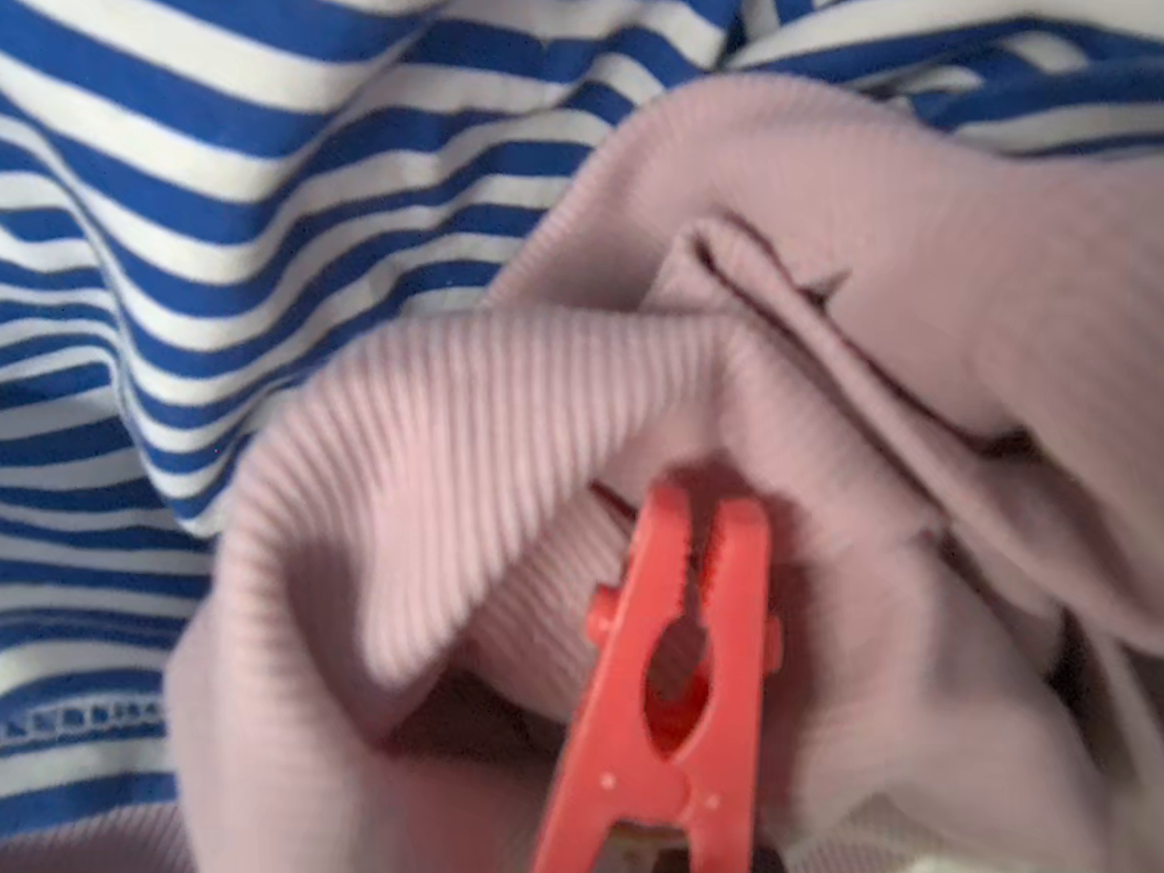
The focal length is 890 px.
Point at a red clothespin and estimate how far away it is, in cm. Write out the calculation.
Location: (655, 766)
Opposite edges: (557, 773), (753, 825)
Size in the image = √((753 - 557)² + (825 - 773)²) = 203 px
Real size ≈ 1.9 cm
Distance from the camera = focal length · real size / size in the image = 890 · 1.9 / 203 = 8.3 cm
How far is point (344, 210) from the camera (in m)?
0.10
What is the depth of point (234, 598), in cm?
7.8
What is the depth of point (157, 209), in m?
0.09
